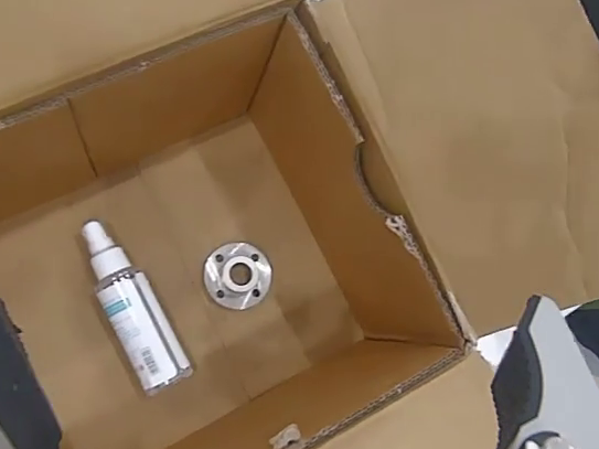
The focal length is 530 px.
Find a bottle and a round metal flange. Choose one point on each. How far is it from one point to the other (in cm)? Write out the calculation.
Bottle: pixel (132, 309), depth ≈ 38.2 cm
Round metal flange: pixel (235, 269), depth ≈ 41.9 cm
Offset across the image ≈ 7.8 cm
Depth offset = 41.9 − 38.2 = 3.7 cm
Total distance = √(offset across the image² + depth offset²) = √(7.8² + 3.7²) = 8.6 cm
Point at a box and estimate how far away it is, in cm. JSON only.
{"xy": [4, 22], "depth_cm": 23.0}
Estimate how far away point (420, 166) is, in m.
0.30
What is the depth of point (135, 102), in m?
0.32
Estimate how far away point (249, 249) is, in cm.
41.9
